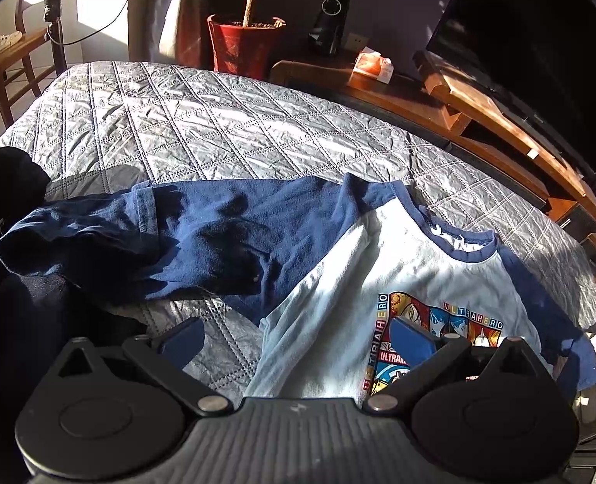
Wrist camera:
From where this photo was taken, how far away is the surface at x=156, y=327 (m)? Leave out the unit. 0.198
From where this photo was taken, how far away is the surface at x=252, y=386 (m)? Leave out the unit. 0.182
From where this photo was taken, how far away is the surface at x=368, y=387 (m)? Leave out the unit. 0.205
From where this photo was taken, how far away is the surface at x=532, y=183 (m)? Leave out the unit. 0.840
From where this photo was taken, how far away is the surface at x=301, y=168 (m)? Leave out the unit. 0.328
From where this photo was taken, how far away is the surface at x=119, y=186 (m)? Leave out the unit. 0.257
